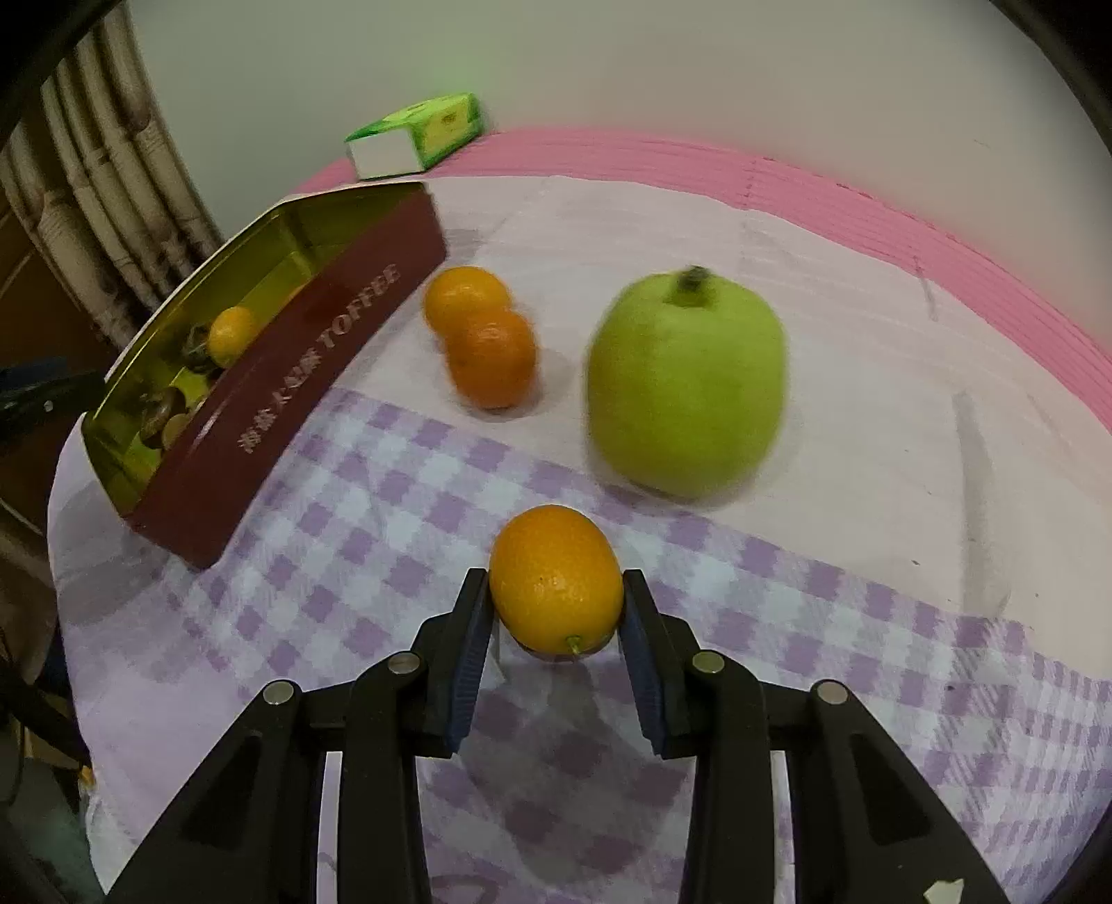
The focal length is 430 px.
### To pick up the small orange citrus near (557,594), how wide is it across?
Approx. 3.3 cm

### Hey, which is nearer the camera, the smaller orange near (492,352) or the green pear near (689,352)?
The green pear

